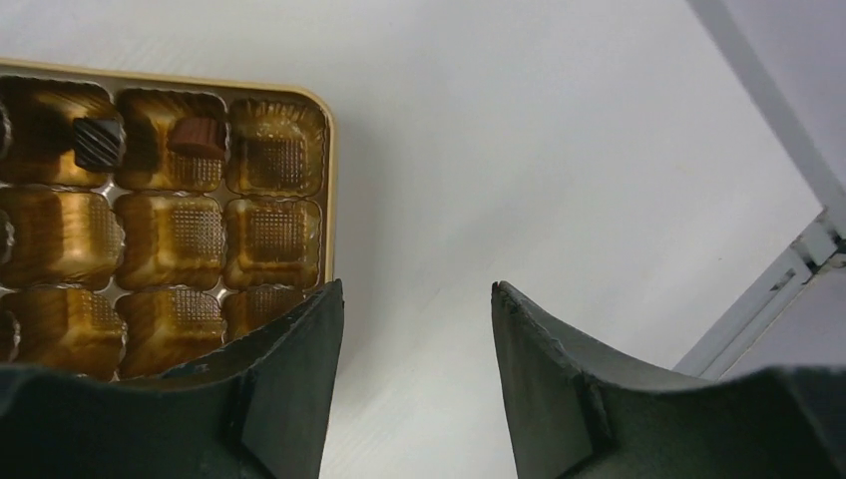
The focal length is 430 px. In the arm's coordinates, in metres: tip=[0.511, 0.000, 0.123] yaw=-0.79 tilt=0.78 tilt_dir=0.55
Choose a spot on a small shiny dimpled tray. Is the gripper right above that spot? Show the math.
Small shiny dimpled tray: pixel (169, 172)
Where the gripper would land: (375, 243)
Offset right in the image ≈ -0.103 m
Offset up in the image ≈ 0.043 m
Image right, in the arm's axes = (cos(yaw), sin(yaw)) = (cos(-0.79), sin(-0.79)) = (0.704, -0.710)
Image up, in the arm's axes = (-sin(yaw), cos(yaw)) = (0.710, 0.704)
Move = offset right × image right + offset up × image up = -0.103 × (0.704, -0.710) + 0.043 × (0.710, 0.704) = (-0.042, 0.103) m
New position = tip + move = (0.511, 0.000) + (-0.042, 0.103) = (0.469, 0.103) m
Distance to move = √((-0.042)² + 0.103²) = 0.111 m
Lined up (within 0.02 m)? 0.111 ≥ 0.02, so no
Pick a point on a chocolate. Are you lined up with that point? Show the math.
Chocolate: pixel (198, 134)
Where the gripper would land: (375, 243)
Offset right in the image ≈ -0.086 m
Offset up in the image ≈ 0.060 m
Image right, in the arm's axes = (cos(yaw), sin(yaw)) = (cos(-0.79), sin(-0.79)) = (0.704, -0.710)
Image up, in the arm's axes = (-sin(yaw), cos(yaw)) = (0.710, 0.704)
Move = offset right × image right + offset up × image up = -0.086 × (0.704, -0.710) + 0.060 × (0.710, 0.704) = (-0.018, 0.103) m
New position = tip + move = (0.511, 0.000) + (-0.018, 0.103) = (0.493, 0.103) m
Distance to move = √((-0.018)² + 0.103²) = 0.105 m
Lined up (within 0.02 m)? 0.105 ≥ 0.02, so no
